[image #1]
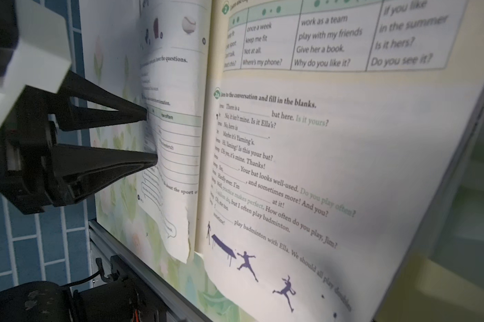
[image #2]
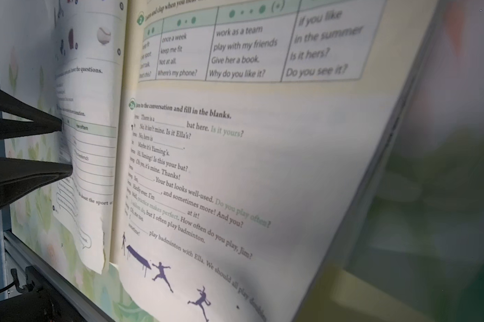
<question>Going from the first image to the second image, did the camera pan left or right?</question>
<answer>right</answer>
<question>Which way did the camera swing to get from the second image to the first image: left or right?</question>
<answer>left</answer>
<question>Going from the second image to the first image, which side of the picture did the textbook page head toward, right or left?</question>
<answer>right</answer>
